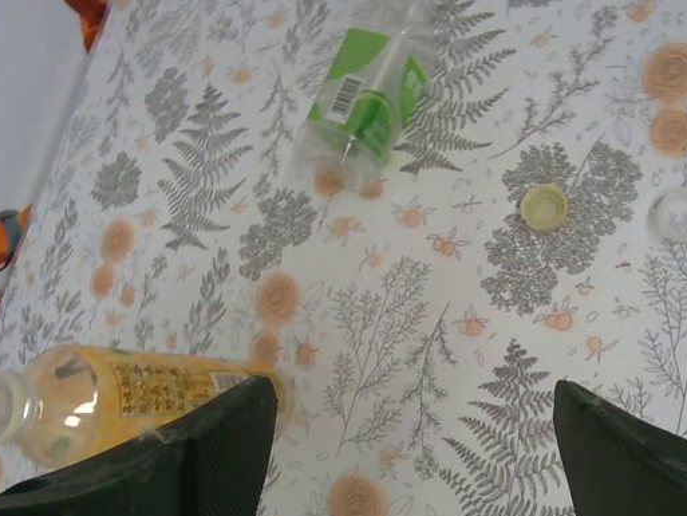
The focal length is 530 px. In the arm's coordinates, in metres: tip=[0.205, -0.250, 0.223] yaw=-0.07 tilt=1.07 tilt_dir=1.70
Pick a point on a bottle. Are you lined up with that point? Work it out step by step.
Bottle: pixel (383, 66)
Where the gripper would land if it went straight down: (528, 402)
Gap right in the image ≈ -0.078 m
Gap up in the image ≈ 0.225 m
Image right, in the arm's axes = (cos(yaw), sin(yaw)) = (cos(-0.07), sin(-0.07)) = (0.998, -0.070)
Image up, in the arm's axes = (-sin(yaw), cos(yaw)) = (0.070, 0.998)
Move = gap right × image right + gap up × image up = -0.078 × (0.998, -0.070) + 0.225 × (0.070, 0.998) = (-0.062, 0.230) m
New position = tip + move = (0.205, -0.250) + (-0.062, 0.230) = (0.143, -0.020) m
Length of the move = √((-0.062)² + 0.230²) = 0.238 m
Lined up (within 0.02 m)? 0.238 ≥ 0.02, so no
